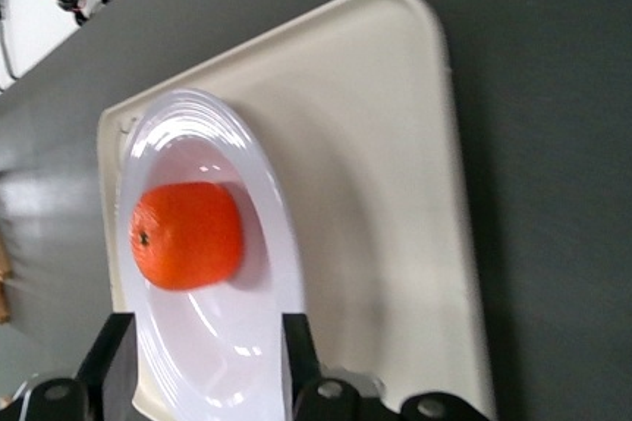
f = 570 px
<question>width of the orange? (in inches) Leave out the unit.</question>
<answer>3</answer>
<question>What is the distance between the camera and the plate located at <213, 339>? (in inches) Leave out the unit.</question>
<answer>16</answer>
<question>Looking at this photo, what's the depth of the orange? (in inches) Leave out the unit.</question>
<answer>13</answer>
